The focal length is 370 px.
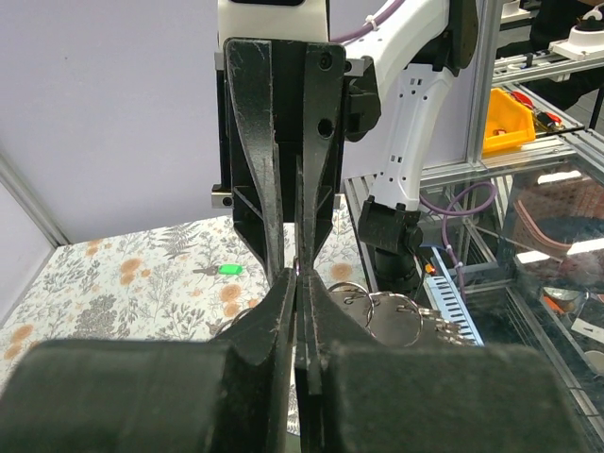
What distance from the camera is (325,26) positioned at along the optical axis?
18.5 cm

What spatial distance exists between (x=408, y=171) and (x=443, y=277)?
20.2cm

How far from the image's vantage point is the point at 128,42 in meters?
0.663

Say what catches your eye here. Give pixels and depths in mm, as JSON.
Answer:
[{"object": "green key", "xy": [228, 270], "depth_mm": 708}]

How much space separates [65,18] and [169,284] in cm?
50.5

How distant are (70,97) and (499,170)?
909 mm

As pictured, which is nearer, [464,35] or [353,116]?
[353,116]

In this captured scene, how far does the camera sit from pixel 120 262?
2.595ft

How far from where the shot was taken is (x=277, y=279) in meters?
0.128

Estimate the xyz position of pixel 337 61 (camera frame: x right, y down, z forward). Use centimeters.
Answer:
(1.6, -8.3, 17.9)

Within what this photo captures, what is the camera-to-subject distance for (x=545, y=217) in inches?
26.49

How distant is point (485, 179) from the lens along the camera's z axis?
0.809 meters

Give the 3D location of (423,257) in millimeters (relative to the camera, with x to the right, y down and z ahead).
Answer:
(209, 45, 644)

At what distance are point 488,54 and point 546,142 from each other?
0.301 m

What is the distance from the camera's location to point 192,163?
820 mm

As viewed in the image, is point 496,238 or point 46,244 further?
point 46,244

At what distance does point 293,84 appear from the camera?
18.0cm

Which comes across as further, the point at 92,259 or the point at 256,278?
the point at 92,259
